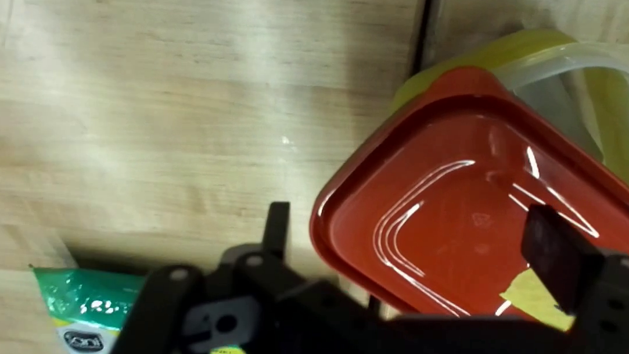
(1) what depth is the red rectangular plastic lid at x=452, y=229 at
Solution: 17.7 centimetres.
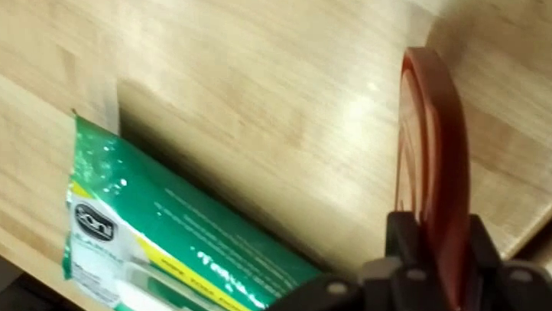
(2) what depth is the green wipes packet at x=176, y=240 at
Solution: 33.1 centimetres.
